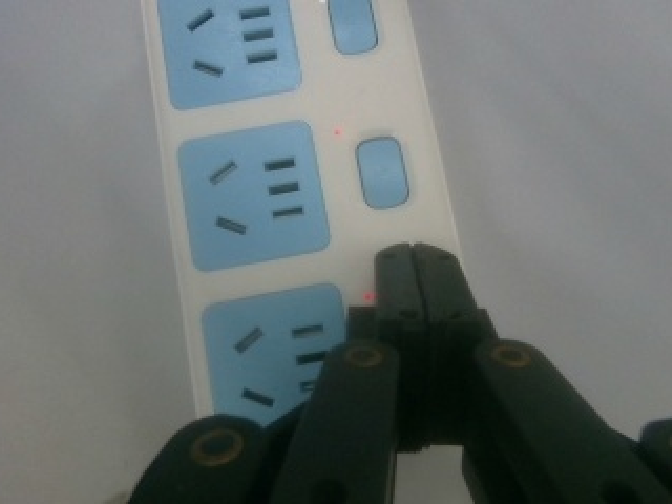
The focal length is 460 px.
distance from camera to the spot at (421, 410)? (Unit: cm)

7.7cm

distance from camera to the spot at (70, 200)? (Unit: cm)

15.0cm

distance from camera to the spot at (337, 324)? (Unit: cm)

11.0cm

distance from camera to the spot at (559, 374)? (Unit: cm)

6.4cm

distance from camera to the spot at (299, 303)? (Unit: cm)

11.1cm

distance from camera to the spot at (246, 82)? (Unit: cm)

11.9cm

